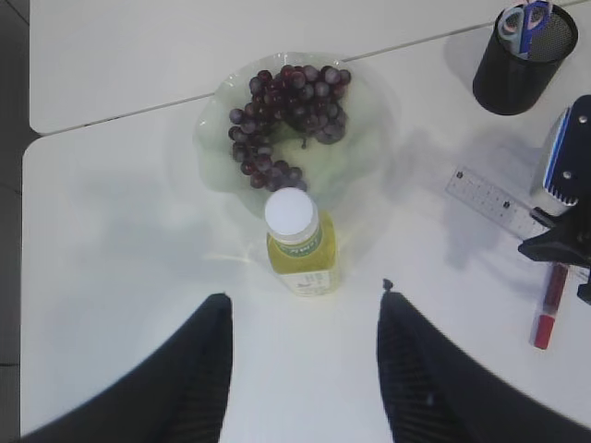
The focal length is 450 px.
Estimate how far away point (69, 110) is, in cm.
65.5
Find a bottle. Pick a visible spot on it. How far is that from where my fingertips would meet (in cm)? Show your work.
Where the fingertips would meet: pixel (304, 326), depth ≈ 12.0 cm
Bottle: pixel (300, 237), depth ≈ 34.0 cm
Forward = object depth - fingertip depth = 34.0 - 12.0 = 22.0 cm
Right of the fingertips ≈ 0.1 cm
Down from the fingertips ≈ -0.9 cm
Distance = sqrt(forward^2 + right^2 + down^2) = sqrt(22.0^2 + 0.1^2 + (-0.9)^2) = 22.0 cm
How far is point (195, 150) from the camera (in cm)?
60.6
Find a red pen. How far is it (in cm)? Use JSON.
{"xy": [559, 274], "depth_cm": 49.0}
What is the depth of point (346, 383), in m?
0.48
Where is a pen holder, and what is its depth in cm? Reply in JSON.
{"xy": [510, 82], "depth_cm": 51.4}
